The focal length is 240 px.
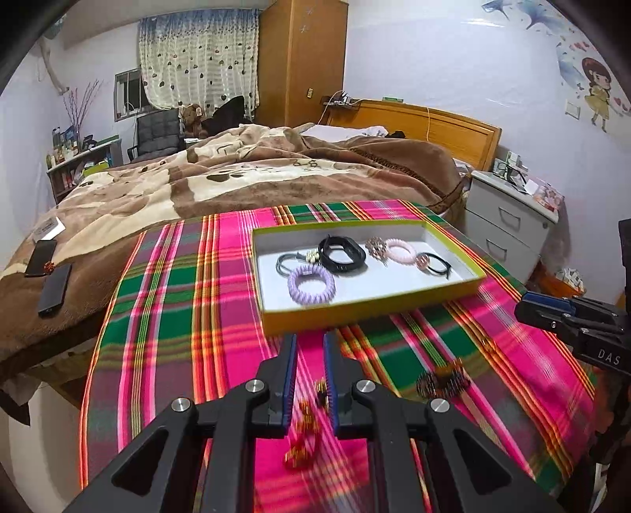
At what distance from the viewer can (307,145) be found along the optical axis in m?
1.285

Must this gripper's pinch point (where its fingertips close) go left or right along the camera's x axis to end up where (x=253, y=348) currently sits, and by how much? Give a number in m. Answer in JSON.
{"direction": "left", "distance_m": 0.052}

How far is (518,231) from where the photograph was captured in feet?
2.174

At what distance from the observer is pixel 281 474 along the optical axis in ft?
0.396

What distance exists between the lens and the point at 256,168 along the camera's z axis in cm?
85.7

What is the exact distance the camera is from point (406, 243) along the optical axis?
349 mm

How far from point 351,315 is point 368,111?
73.24 inches

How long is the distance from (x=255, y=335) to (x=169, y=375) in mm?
90

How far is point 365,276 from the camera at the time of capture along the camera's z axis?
0.291m

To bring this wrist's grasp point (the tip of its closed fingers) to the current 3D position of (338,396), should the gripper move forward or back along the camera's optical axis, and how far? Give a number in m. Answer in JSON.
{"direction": "back", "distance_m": 0.054}

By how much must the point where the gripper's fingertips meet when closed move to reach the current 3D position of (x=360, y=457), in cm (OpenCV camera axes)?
(3.4, 9.3, 0.2)

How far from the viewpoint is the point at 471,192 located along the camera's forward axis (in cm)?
78.6

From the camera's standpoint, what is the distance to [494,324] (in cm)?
23.5

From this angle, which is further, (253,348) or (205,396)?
(253,348)

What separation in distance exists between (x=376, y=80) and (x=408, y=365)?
2052 mm

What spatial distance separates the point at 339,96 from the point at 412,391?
2.190 meters

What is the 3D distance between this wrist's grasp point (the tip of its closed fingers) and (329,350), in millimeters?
27

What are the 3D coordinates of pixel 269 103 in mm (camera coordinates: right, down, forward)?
(-403, -1623, 1830)

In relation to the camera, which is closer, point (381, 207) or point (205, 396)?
point (205, 396)

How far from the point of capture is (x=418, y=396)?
0.171 m

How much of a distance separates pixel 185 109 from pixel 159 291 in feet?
7.990

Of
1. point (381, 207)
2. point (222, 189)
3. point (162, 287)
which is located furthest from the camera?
point (222, 189)

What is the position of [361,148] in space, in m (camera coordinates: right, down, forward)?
(0.224, -0.590, 1.001)

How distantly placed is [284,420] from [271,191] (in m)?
0.675

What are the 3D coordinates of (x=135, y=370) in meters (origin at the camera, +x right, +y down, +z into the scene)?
(-0.161, 0.086, 0.164)

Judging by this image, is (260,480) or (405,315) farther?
(405,315)

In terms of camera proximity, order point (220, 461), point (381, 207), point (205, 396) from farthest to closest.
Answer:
point (381, 207), point (205, 396), point (220, 461)
